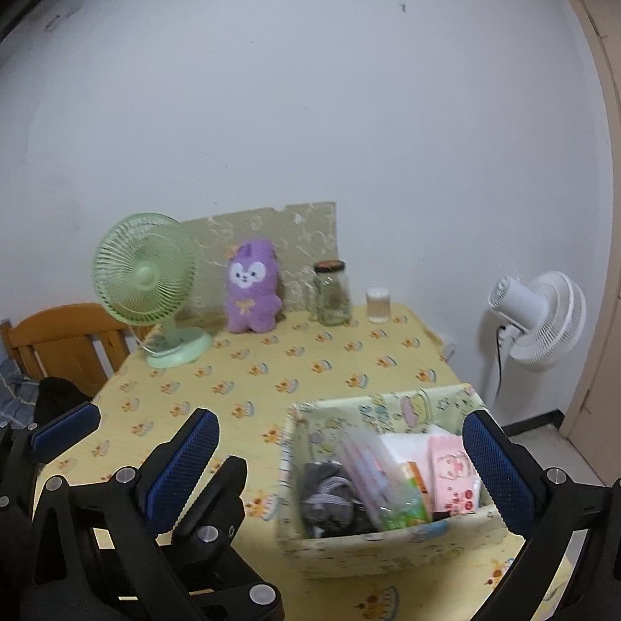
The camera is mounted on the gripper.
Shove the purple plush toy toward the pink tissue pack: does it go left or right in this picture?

Right

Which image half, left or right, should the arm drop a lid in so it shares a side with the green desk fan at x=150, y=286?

Left

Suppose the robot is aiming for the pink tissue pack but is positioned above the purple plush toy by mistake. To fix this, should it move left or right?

Right

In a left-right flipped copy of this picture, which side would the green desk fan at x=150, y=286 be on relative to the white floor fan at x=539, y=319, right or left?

Right

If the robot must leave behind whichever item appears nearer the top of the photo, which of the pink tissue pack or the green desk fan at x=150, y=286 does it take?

The pink tissue pack

